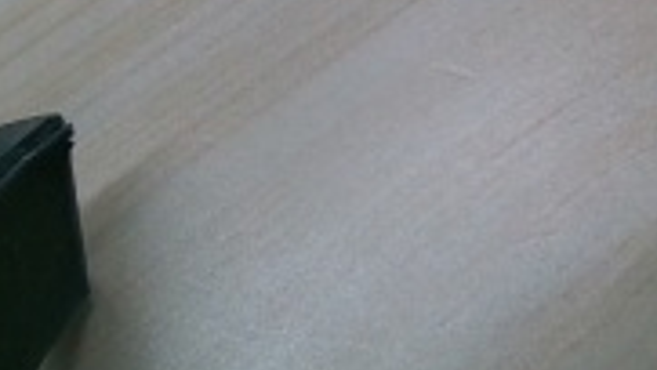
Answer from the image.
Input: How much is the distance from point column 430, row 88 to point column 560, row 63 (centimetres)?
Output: Best guess: 1.9 centimetres.
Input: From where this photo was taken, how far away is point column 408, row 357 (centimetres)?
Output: It's roughly 9.5 centimetres from the lens.
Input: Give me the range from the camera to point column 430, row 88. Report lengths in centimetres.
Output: The camera is 10.7 centimetres from point column 430, row 88.
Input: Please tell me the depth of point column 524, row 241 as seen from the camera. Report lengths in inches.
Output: Approximately 3.9 inches.
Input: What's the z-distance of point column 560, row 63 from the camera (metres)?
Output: Roughly 0.107 metres from the viewpoint.
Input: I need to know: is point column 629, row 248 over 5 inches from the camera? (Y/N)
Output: N
